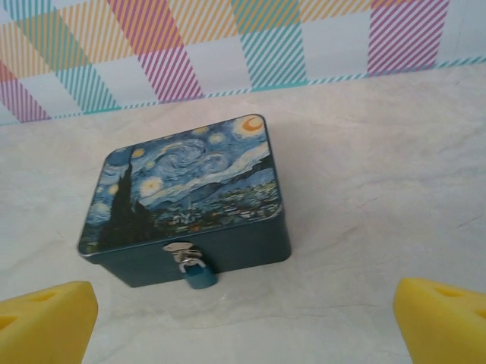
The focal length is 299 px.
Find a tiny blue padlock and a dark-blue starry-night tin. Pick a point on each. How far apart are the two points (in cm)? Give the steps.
Tiny blue padlock: at (199, 274), depth ≈ 25.8 cm
Dark-blue starry-night tin: at (191, 191), depth ≈ 25.4 cm
Difference across the image ≈ 7.3 cm
Depth difference = 25.8 - 25.4 = 0.4 cm
Distance = √(difference across the image² + depth difference²) = √(7.3² + 0.4²) = 7.3 cm
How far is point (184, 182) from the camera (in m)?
0.26
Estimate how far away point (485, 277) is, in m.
0.22
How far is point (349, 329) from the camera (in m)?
0.22
